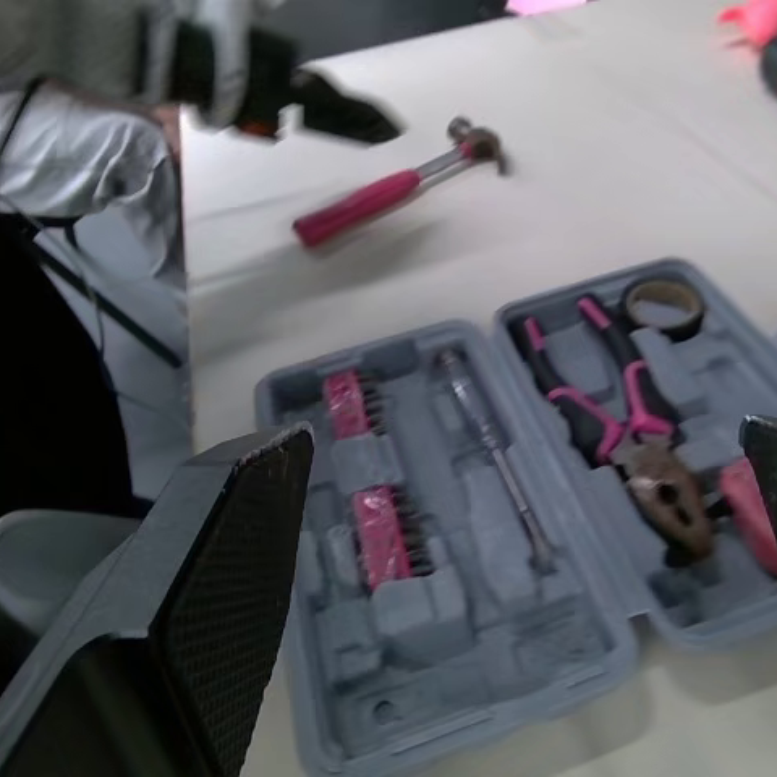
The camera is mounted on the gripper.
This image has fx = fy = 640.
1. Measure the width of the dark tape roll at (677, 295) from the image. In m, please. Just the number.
0.043
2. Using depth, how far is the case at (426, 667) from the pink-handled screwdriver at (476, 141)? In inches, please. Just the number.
15.4
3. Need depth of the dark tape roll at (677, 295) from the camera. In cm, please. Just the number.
34.5
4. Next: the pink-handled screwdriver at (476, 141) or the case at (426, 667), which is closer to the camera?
case
